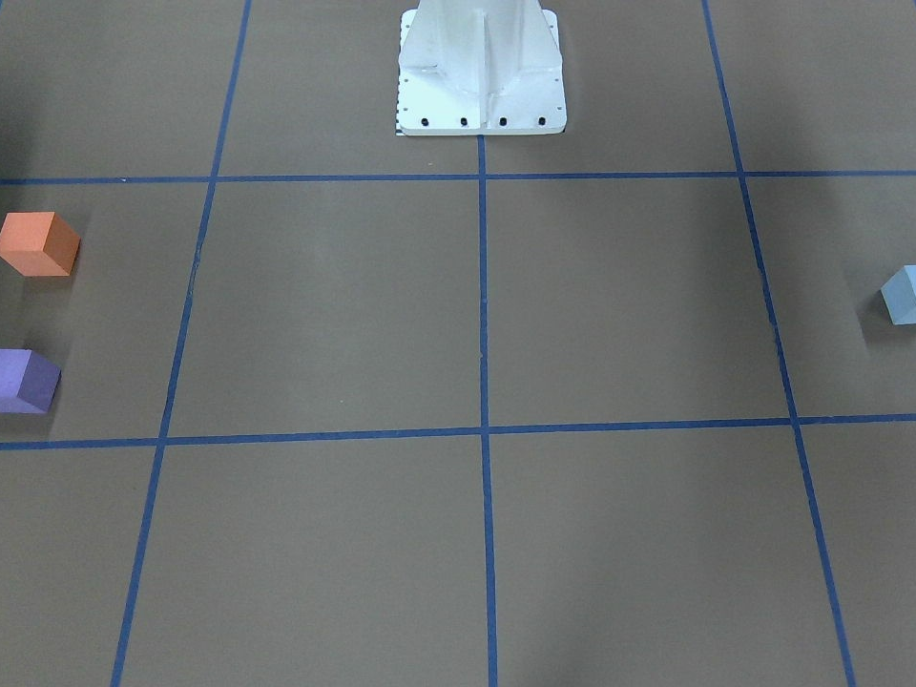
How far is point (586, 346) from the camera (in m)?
0.887
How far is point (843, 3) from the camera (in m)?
1.189
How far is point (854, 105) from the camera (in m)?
1.089
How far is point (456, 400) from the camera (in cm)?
84.8
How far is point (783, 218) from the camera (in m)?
0.994
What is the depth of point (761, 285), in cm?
94.2
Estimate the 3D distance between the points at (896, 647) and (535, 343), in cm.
55.4
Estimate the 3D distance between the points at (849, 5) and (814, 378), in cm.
75.6
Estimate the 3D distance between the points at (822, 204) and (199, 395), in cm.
92.9
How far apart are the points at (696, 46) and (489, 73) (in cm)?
38.7
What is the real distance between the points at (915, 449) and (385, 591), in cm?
68.4
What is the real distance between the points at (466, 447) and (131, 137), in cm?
70.5
